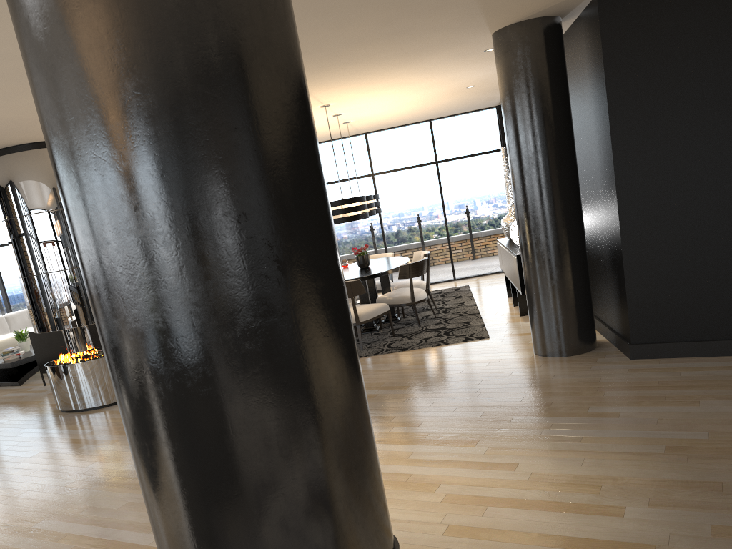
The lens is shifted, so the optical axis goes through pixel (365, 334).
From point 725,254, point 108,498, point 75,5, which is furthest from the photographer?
point 725,254

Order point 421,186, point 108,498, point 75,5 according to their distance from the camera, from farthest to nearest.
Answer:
point 421,186 → point 108,498 → point 75,5

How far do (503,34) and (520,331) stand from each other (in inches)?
114

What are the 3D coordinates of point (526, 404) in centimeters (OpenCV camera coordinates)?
(114, 50, 449)

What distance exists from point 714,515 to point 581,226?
10.1 ft

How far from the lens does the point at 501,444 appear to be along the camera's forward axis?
3.90 metres

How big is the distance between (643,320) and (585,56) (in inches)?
85.2

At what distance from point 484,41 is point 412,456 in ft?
11.9

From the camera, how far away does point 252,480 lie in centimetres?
212

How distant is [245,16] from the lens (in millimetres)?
1944

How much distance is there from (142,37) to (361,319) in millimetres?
5299

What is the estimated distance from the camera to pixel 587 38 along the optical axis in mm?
4935

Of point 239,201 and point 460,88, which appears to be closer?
point 239,201

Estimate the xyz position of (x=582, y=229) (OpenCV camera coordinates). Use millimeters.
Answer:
(1834, -889, 5335)

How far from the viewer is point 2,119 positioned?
4.94 m

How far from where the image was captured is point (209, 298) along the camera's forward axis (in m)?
1.99

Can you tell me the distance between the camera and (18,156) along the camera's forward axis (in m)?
6.12

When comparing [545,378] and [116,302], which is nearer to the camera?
[116,302]

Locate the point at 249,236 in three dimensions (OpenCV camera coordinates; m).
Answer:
(-0.37, -0.31, 2.01)

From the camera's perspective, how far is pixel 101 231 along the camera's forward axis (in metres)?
1.96

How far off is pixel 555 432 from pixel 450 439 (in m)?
0.66

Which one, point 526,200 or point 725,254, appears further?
point 526,200

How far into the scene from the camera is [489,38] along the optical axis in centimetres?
530
